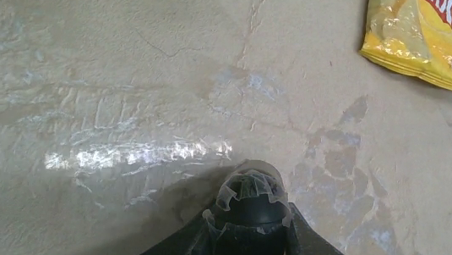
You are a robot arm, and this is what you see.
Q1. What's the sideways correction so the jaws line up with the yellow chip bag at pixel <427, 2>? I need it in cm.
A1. From here, 14.2 cm to the right.

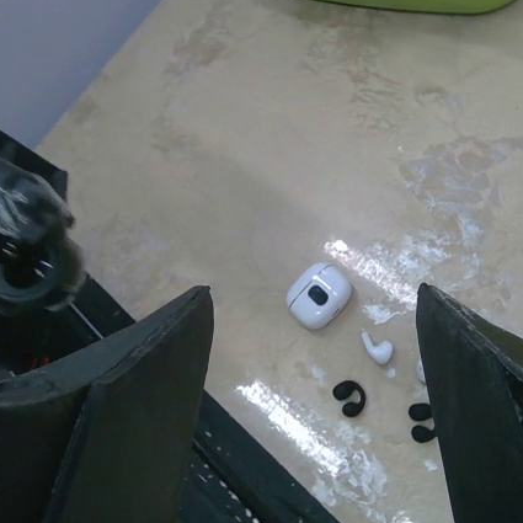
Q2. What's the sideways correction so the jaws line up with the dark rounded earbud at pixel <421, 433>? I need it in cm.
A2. From here, 7.5 cm to the right.

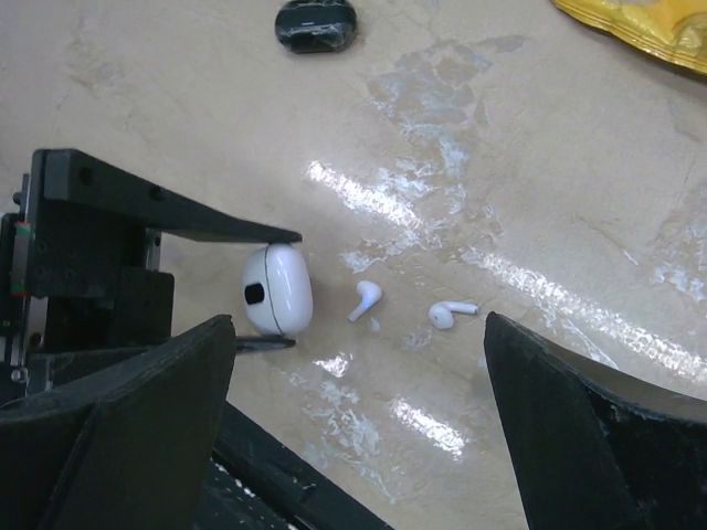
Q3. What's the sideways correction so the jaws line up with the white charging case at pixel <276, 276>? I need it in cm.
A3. From here, 4.6 cm to the left.

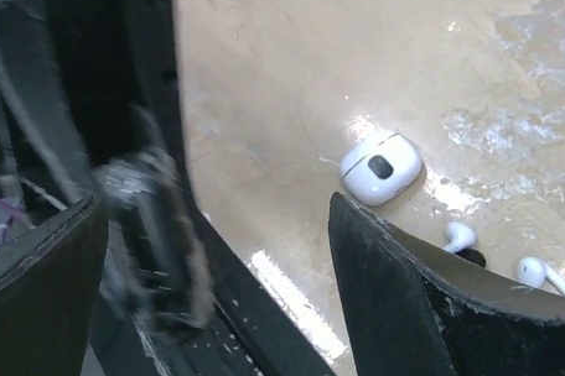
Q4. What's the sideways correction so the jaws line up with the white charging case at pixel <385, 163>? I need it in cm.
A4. From here, 11.5 cm to the right.

